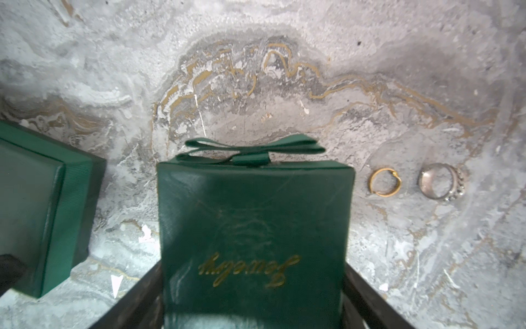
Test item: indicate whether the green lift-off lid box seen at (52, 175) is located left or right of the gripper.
left
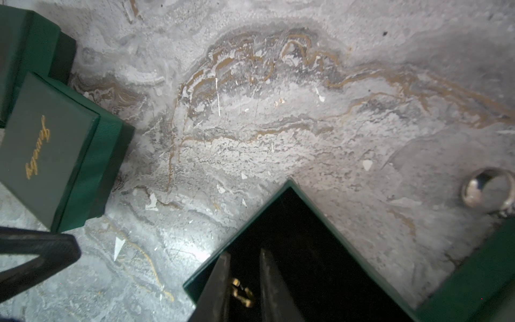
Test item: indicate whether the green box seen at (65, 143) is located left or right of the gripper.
left
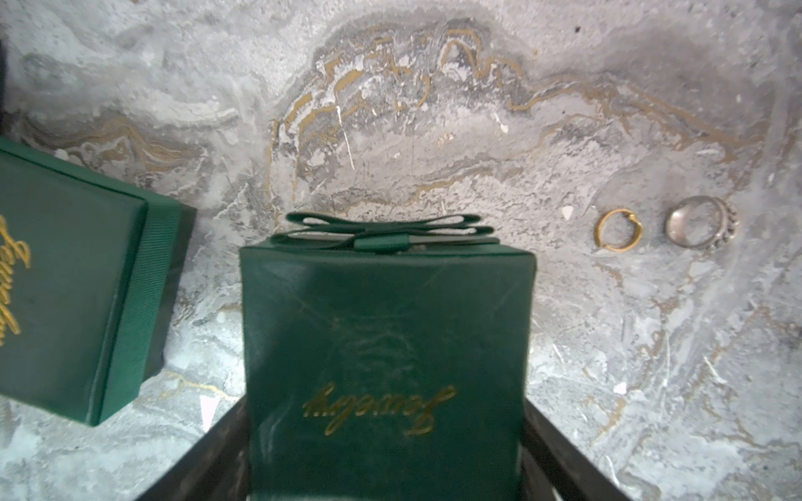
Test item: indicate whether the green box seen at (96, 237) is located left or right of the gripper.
left
